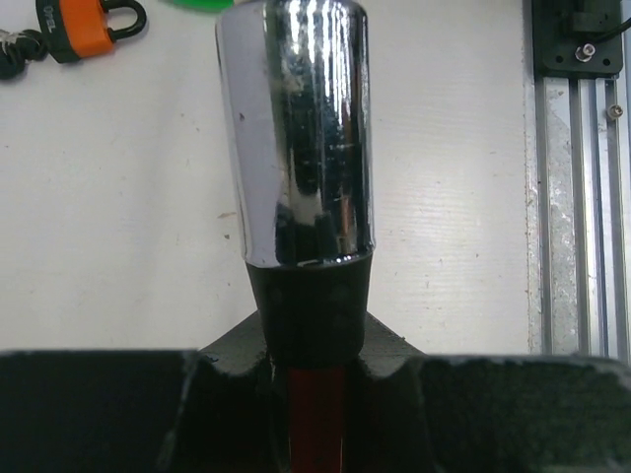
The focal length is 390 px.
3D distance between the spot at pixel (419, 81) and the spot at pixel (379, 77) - 3.3 centimeters
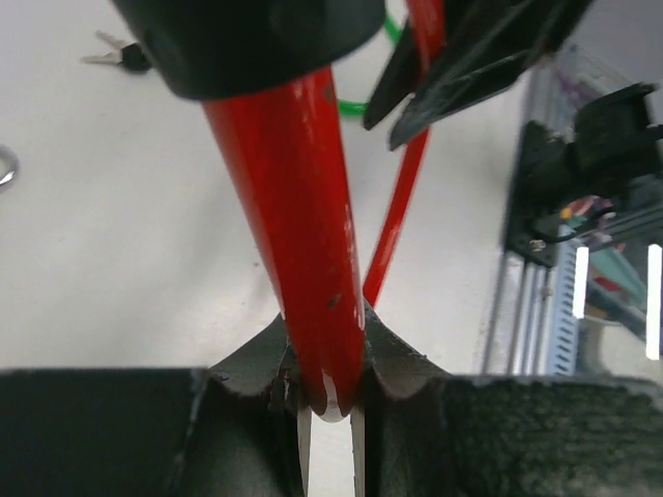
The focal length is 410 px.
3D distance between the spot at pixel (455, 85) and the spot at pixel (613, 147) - 27.7 centimeters
